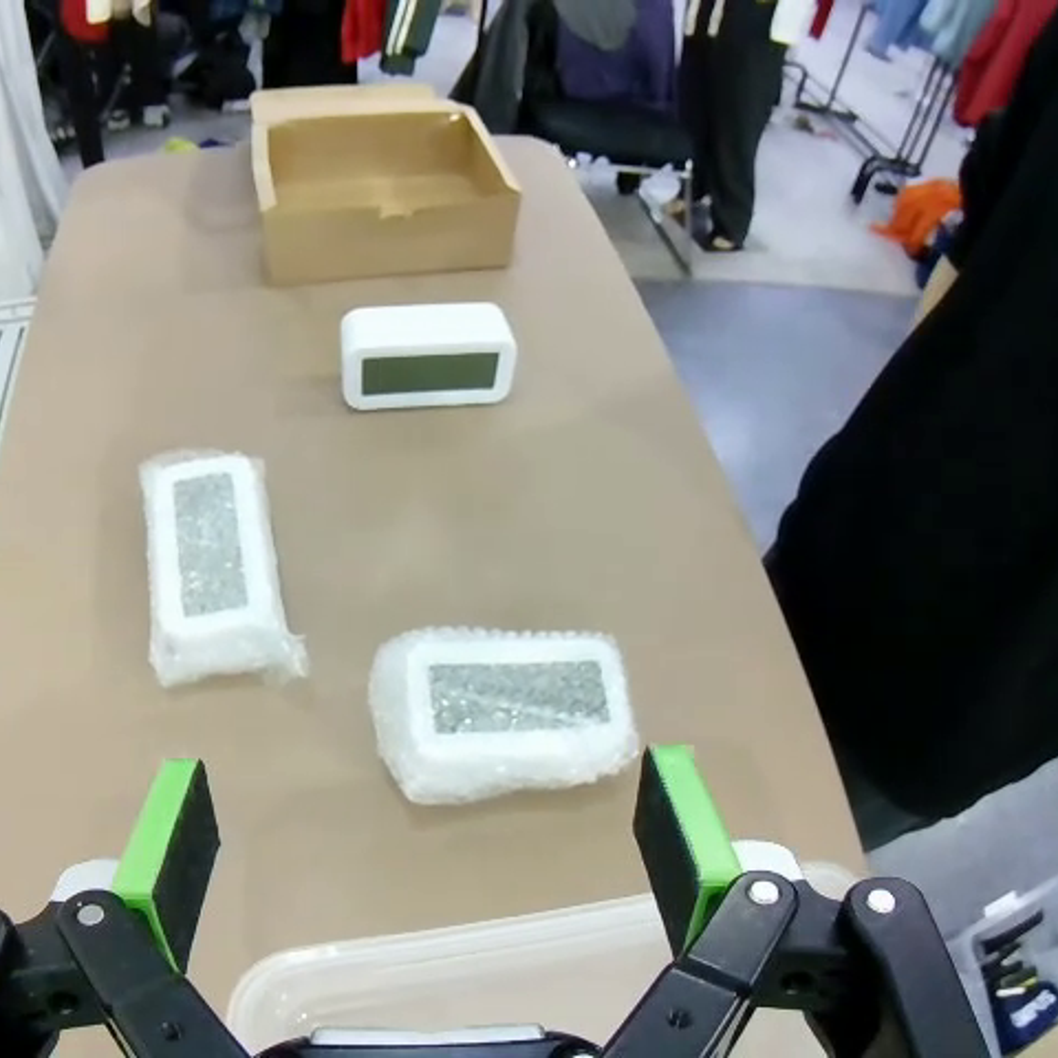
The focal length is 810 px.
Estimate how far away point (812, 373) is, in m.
2.126
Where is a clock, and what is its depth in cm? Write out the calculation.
Position in the image: (408, 353)
Endpoints: (343, 359), (515, 352)
Apparent size = √((515 − 343)² + (359 − 352)²) = 172 px
Actual size ≈ 13.4 cm
Depth = focal length × actual size ÷ apparent size = 810 × 13.4 ÷ 172 = 63.1 cm
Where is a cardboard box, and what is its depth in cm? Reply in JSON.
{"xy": [380, 177], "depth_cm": 84.6}
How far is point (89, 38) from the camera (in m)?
1.498
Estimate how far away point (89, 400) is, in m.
0.643
